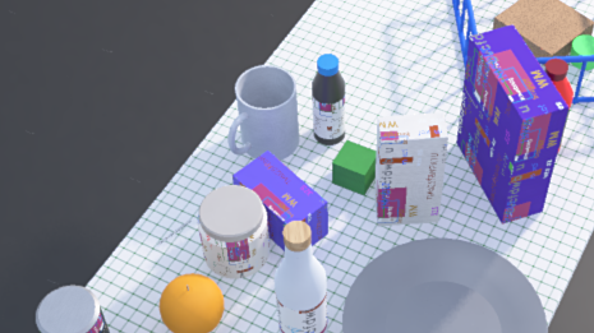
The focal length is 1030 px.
Looking at this photo, what's the depth of the box at pixel (544, 23) in m? A rough figure will do. Around 1.6 meters
Is the cylinder at pixel (586, 47) less than 0.7 meters out from the lens? No
Which is further off, pixel (579, 194) or the can at pixel (76, 332)? Pixel (579, 194)
Looking at this photo, what's the depth of the bottle at pixel (300, 295) in m? A rough figure will do. Around 1.2 meters
